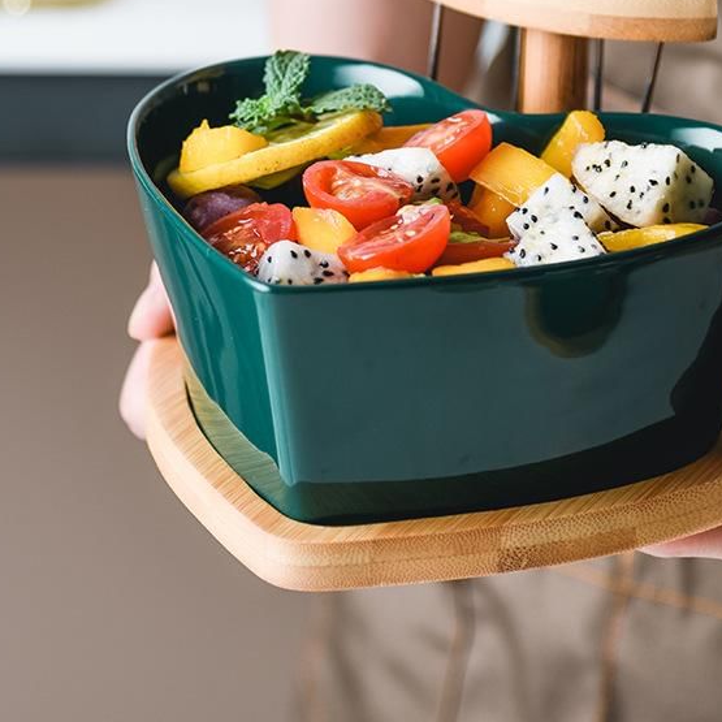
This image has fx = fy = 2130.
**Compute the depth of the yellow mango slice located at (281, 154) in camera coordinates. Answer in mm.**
roughly 608mm

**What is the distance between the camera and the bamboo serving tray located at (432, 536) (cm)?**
roughly 56.9cm

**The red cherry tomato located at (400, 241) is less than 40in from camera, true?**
yes

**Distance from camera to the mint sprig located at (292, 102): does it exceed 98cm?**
no

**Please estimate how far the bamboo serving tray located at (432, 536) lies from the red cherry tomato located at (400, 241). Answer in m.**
roughly 0.079m

